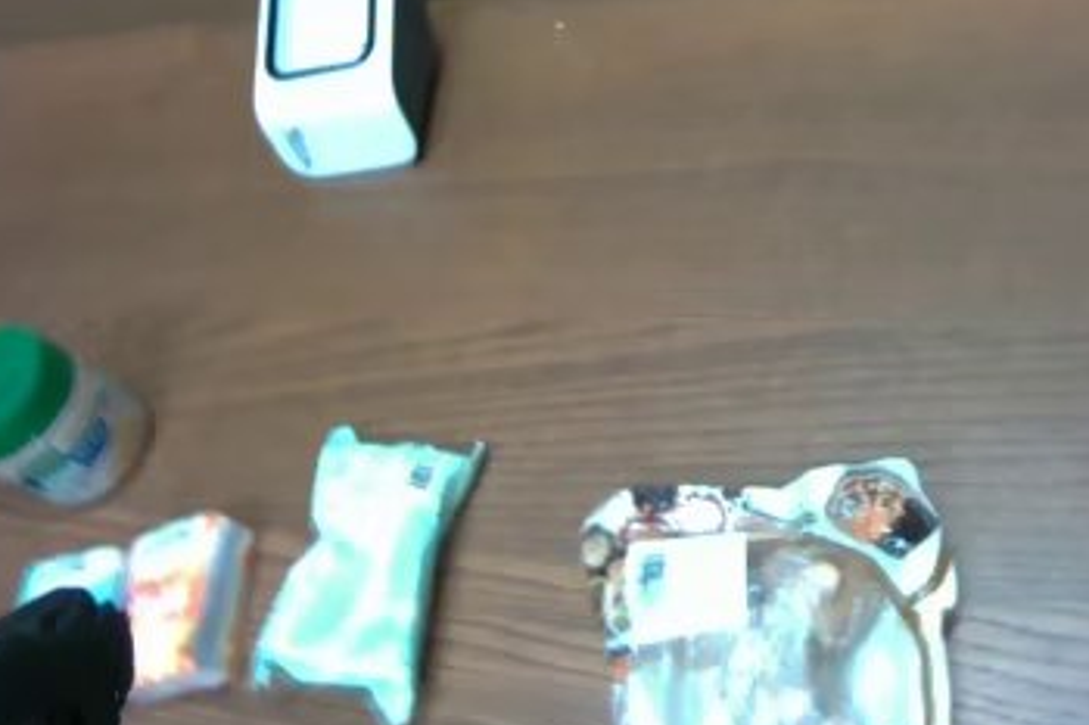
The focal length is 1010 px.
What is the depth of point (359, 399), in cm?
52.0
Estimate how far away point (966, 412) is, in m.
0.429
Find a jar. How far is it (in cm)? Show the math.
Position in the image: (26, 409)
Edge pixels: (1, 477), (71, 355)
Size in the image = sqrt((71 - 1)^2 + (477 - 355)^2) = 141 px
Physical size: about 6.6 cm
Distance = focal length * physical size / size in the image = 1010 * 6.6 / 141 = 47.3 cm
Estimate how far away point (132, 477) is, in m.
0.533
